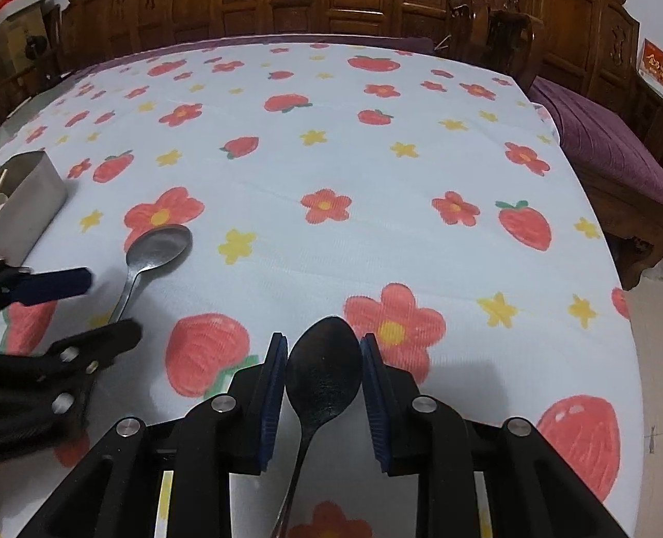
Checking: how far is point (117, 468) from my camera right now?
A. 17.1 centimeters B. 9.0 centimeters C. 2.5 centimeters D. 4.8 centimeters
D.

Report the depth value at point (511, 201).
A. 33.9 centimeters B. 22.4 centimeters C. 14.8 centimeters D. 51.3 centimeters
B.

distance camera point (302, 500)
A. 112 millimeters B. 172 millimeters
A.

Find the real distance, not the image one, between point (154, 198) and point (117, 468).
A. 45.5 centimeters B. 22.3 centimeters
B.

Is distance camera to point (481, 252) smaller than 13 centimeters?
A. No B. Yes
A.

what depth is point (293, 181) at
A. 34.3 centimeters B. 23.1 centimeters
B.

